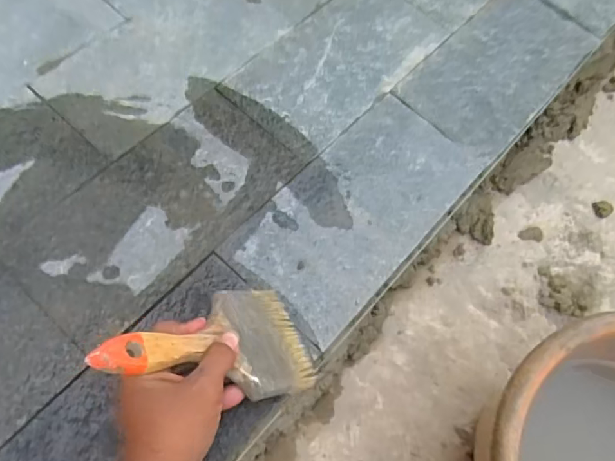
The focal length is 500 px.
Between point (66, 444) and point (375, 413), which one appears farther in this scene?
point (375, 413)

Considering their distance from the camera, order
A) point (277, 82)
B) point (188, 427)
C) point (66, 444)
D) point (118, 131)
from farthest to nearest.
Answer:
point (277, 82) → point (118, 131) → point (66, 444) → point (188, 427)

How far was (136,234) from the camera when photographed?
1.672ft

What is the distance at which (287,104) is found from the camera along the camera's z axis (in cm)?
60.5

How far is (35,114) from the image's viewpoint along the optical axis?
1.806 ft

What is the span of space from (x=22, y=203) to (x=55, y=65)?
183 mm

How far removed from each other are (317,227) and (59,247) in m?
0.266

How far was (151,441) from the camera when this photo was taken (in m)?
0.323

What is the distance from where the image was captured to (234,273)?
1.669 feet

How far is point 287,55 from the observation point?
63.6 cm

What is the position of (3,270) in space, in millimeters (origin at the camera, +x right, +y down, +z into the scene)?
(-296, 39, 475)

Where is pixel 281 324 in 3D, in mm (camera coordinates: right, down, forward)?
(-25, 88, 468)

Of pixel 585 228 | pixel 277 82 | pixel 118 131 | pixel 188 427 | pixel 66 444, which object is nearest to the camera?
pixel 188 427

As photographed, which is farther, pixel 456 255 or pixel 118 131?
pixel 456 255

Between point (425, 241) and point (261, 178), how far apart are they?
0.637ft

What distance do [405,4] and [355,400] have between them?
531mm

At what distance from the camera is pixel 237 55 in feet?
2.050

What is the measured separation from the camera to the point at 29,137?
53.6cm

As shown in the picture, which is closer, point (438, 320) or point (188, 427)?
point (188, 427)

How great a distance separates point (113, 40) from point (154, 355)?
43.7 cm

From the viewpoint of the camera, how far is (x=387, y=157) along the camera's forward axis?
1.950 ft

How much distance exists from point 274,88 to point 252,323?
308 mm

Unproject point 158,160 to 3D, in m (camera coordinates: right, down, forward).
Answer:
(-0.165, -0.077, 0.550)
